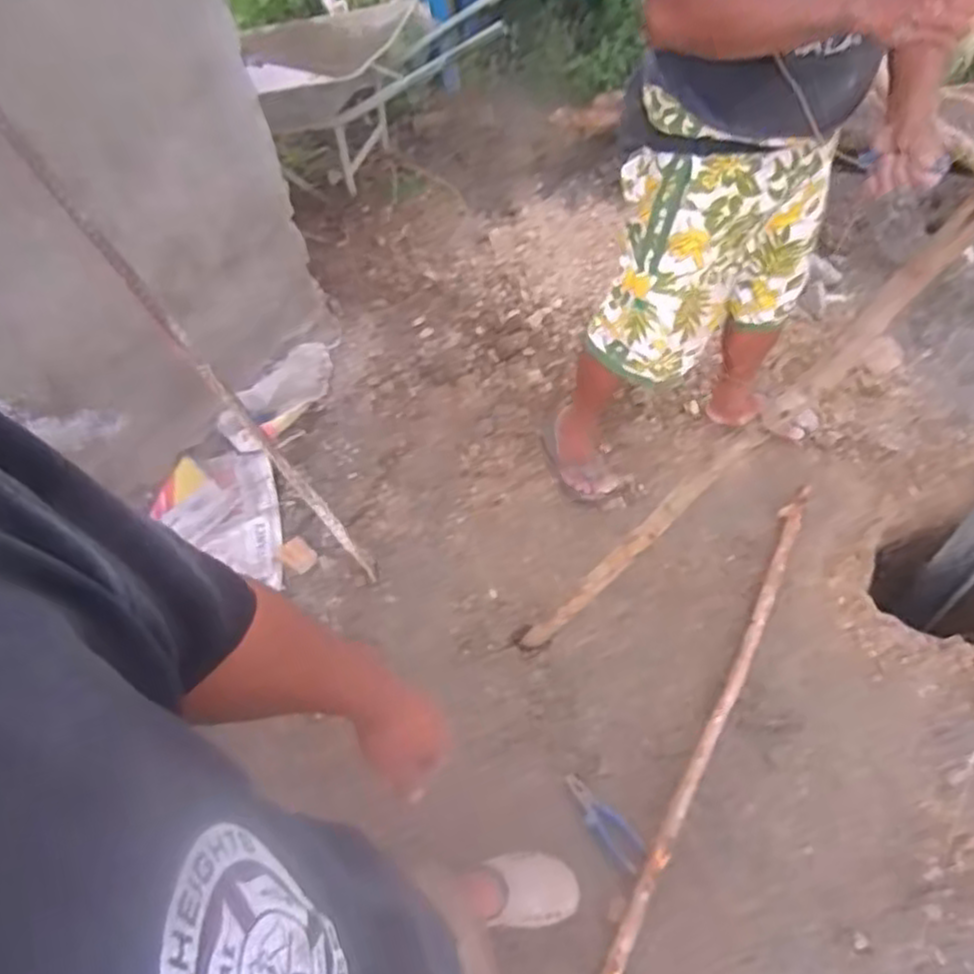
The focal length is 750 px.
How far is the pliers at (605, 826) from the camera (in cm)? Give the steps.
Opposite edges: (565, 778), (641, 867)
Real size across the view ≈ 20.9 cm
Apparent size = √((641 - 565)² + (867 - 778)²) = 117 px
Distance = focal length · real size / apparent size = 750 · 20.9 / 117 = 134.0 cm
